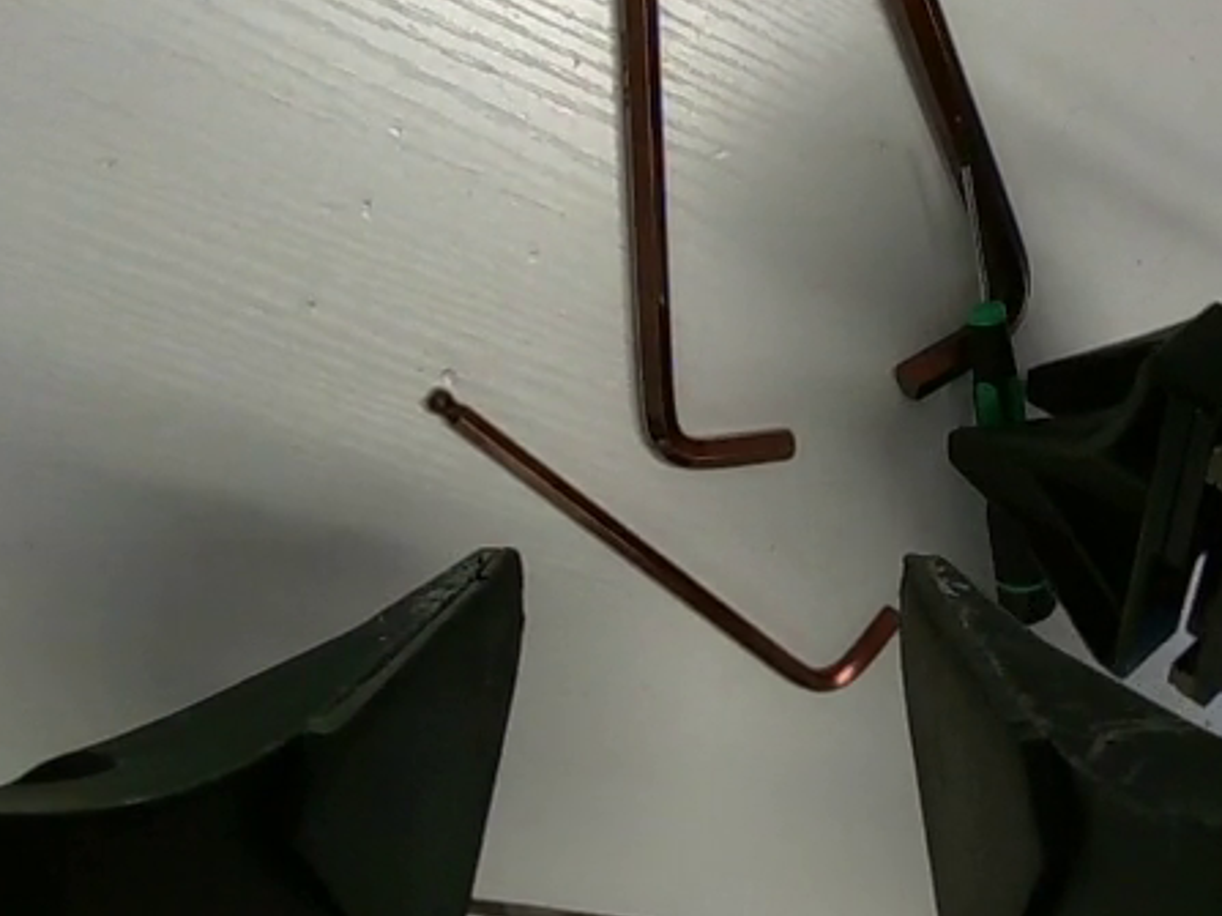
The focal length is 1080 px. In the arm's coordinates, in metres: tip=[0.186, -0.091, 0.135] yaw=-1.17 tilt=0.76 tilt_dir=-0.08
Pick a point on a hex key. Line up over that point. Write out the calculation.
Hex key: pixel (477, 430)
Spot straight below the gripper: (518, 419)
Error right in the image ≈ -0.011 m
Error up in the image ≈ -0.002 m
Image right, in the arm's axes = (cos(yaw), sin(yaw)) = (cos(-1.17), sin(-1.17)) = (0.390, -0.921)
Image up, in the arm's axes = (-sin(yaw), cos(yaw)) = (0.921, 0.390)
Move = error right × image right + error up × image up = -0.011 × (0.390, -0.921) + (-0.002) × (0.921, 0.390) = (-0.006, 0.009) m
Target = tip + move = (0.186, -0.091) + (-0.006, 0.009) = (0.180, -0.082) m
Length of the move = √((-0.006)² + 0.009²) = 0.011 m
Lined up to begin with (within 0.02 m)? 0.011 < 0.02, so yes
